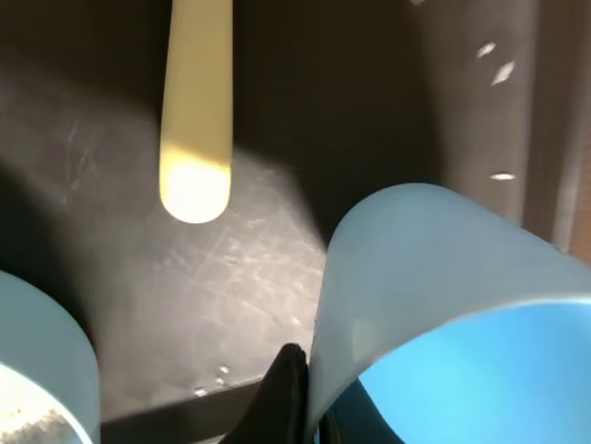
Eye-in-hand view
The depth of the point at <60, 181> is 12.7 centimeters.
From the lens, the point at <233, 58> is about 12.1 centimeters away.
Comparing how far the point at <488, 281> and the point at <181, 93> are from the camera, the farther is the point at <181, 93>.
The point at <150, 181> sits 13.3 centimeters from the camera.
